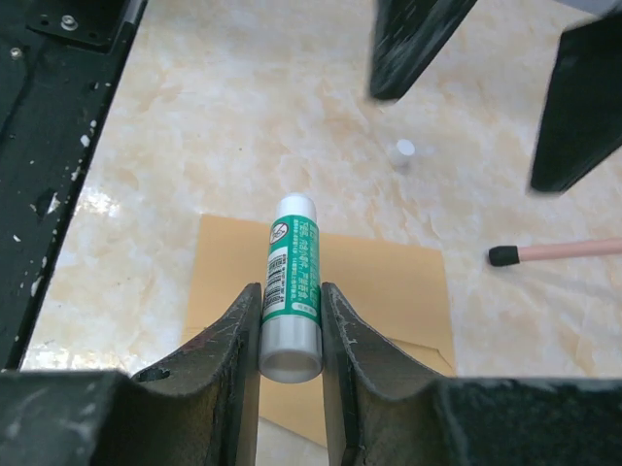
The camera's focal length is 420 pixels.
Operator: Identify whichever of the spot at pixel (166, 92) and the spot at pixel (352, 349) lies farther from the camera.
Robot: spot at pixel (166, 92)
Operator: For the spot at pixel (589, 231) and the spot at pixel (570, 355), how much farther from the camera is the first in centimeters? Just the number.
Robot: 7.8
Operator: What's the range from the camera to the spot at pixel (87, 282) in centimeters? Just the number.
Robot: 29.6
